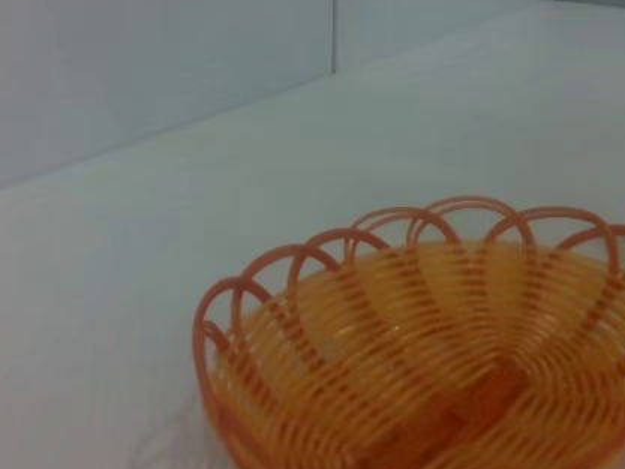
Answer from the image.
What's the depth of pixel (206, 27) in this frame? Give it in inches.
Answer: 22.5in
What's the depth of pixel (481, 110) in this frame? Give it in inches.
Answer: 23.9in
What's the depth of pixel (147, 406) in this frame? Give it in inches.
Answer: 12.3in
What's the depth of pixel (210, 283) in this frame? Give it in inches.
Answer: 15.4in
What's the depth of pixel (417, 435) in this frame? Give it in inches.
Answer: 11.3in
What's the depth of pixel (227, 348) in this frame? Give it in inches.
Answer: 10.5in
